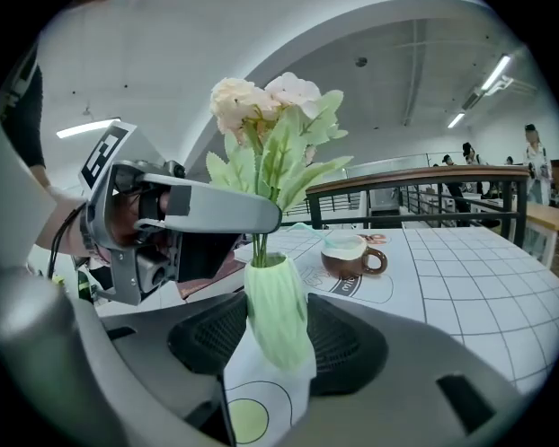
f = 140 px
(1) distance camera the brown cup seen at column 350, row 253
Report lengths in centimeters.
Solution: 22.4
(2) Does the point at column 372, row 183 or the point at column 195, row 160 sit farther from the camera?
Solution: point at column 195, row 160
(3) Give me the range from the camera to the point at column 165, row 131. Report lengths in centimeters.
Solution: 218.4
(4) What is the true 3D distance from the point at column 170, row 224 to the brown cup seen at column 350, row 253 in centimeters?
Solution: 25.2
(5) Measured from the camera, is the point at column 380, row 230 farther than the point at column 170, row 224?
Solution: yes
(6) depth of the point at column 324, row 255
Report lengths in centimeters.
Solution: 26.0
